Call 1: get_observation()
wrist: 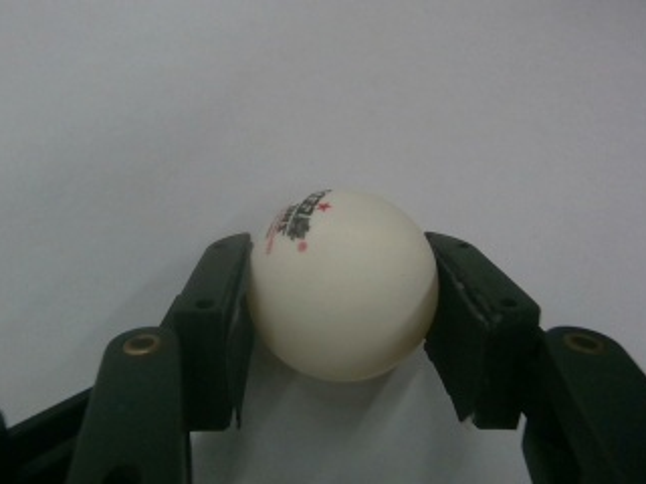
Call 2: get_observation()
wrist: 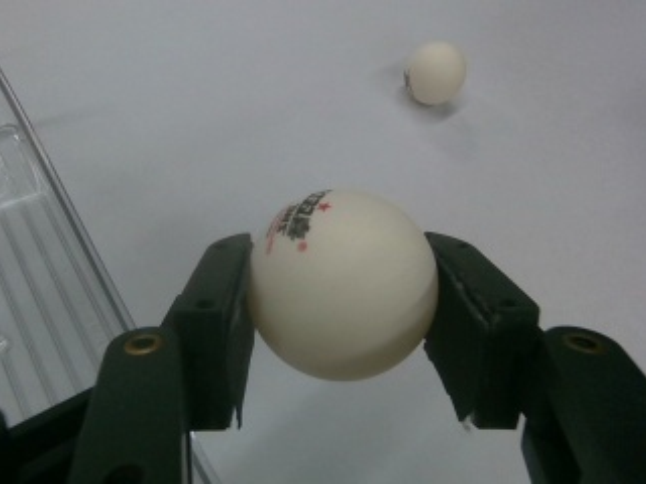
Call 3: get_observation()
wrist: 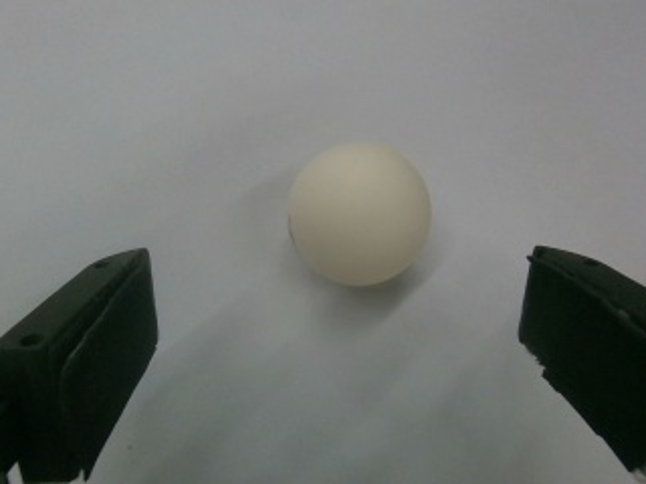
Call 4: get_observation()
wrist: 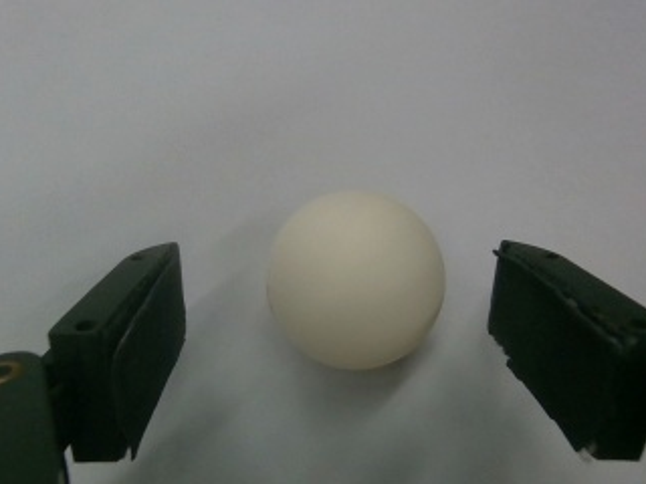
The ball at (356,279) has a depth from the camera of 0.086 m.
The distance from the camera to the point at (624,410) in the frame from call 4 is 0.065 m.
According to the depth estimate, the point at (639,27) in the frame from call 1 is 0.206 m from the camera.
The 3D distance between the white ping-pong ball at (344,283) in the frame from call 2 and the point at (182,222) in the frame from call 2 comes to 0.176 m.
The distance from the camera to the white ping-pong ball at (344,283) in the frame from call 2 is 0.069 m.
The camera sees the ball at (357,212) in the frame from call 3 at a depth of 0.110 m.
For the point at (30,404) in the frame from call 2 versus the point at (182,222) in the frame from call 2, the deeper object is the point at (182,222) in the frame from call 2.
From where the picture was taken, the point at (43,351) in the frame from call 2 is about 0.181 m away.
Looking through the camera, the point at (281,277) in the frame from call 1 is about 0.068 m away.
